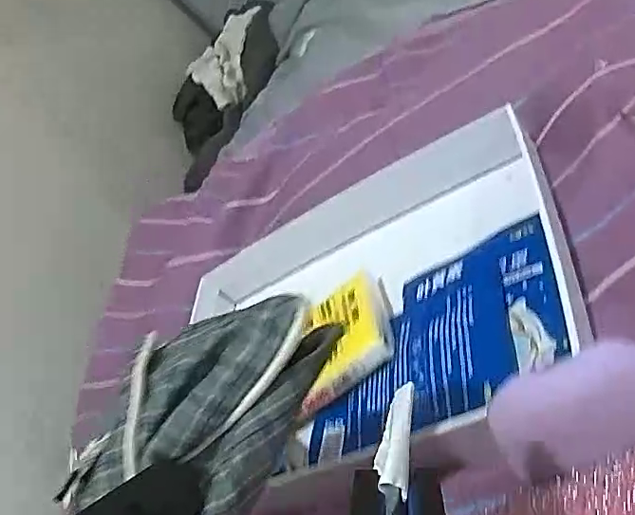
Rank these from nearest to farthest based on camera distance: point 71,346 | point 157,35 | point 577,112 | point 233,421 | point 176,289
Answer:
point 233,421, point 577,112, point 176,289, point 71,346, point 157,35

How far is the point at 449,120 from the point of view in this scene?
1.229 feet

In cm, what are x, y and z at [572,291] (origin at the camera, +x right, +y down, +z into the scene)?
(10.4, 1.2, 22.2)

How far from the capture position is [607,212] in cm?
26.4

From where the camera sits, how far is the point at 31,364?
24.36 inches

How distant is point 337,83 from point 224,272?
20.9 centimetres

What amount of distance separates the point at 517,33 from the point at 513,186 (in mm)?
135

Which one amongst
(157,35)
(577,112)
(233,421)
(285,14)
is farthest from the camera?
(157,35)

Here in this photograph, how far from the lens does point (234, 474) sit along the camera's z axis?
0.15m

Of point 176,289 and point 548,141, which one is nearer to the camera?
point 548,141

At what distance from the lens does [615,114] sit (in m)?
0.28

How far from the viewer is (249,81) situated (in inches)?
36.08

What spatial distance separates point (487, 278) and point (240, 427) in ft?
0.56

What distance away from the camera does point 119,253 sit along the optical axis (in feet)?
2.60

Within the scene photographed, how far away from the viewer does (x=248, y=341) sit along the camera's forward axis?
0.17 meters

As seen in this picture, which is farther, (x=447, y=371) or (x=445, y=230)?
(x=445, y=230)

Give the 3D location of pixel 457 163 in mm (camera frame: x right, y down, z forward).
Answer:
(85, -59, 349)

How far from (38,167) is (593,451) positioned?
765 millimetres

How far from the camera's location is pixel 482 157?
13.51 inches

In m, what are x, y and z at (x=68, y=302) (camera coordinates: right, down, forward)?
(-0.319, 0.048, 0.697)

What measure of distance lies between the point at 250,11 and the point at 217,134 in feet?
1.04

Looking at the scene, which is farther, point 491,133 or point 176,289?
point 176,289

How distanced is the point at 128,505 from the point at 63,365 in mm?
587
